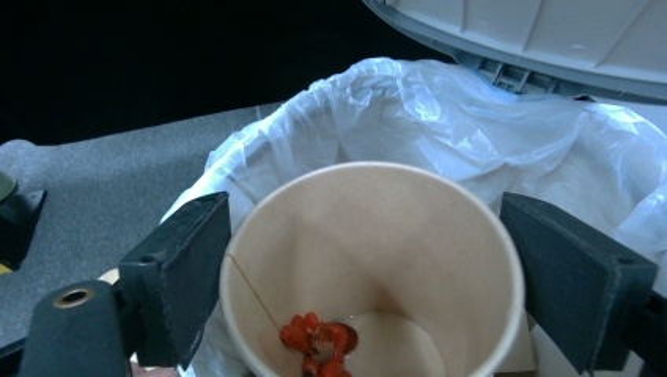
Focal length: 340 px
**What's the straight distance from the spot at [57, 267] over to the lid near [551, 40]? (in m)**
Roughly 1.363 meters

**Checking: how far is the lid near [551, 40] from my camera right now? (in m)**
Roughly 0.156 meters

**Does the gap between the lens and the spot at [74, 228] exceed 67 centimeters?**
Yes

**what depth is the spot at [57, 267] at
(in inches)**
Roughly 41.9 inches

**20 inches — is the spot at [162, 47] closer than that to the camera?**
No

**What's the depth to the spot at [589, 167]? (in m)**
Roughly 0.173 meters

